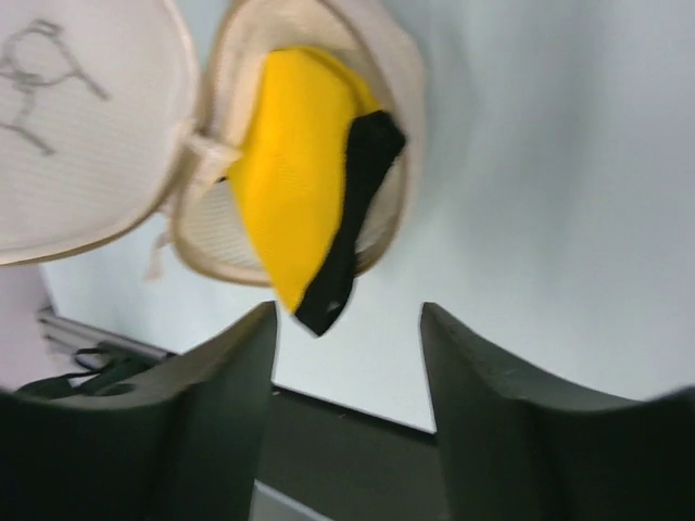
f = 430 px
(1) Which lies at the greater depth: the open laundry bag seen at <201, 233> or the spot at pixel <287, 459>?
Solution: Checking the open laundry bag seen at <201, 233> against the spot at pixel <287, 459>, the farther from the camera turns out to be the spot at pixel <287, 459>.
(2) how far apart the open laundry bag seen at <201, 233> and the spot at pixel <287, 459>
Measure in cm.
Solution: Measured point to point, the open laundry bag seen at <201, 233> and the spot at pixel <287, 459> are 24 cm apart.
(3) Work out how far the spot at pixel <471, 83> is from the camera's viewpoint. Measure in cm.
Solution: The image puts the spot at pixel <471, 83> at a depth of 21 cm.
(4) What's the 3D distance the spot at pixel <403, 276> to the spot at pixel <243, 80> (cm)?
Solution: The 3D distance between the spot at pixel <403, 276> and the spot at pixel <243, 80> comes to 14 cm.
